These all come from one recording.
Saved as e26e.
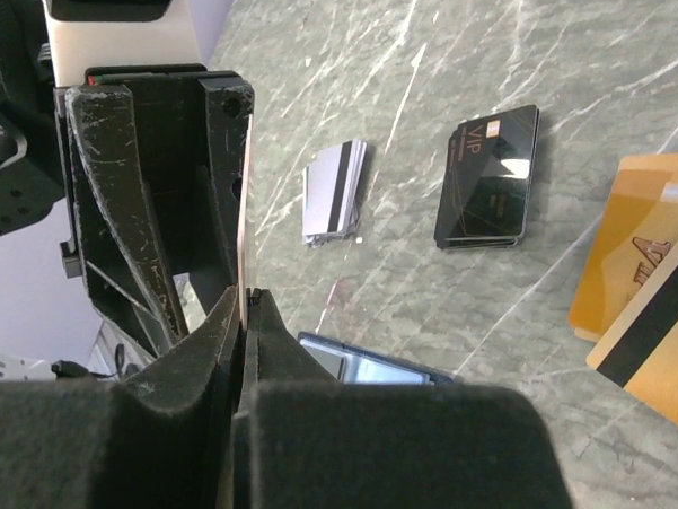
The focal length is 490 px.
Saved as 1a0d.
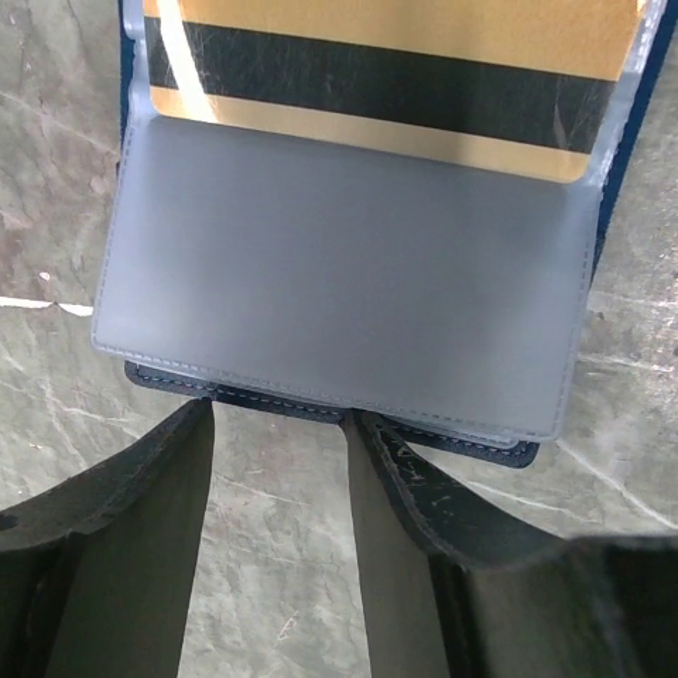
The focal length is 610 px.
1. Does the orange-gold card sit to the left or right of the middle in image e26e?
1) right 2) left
1
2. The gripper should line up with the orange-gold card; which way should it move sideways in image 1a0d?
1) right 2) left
1
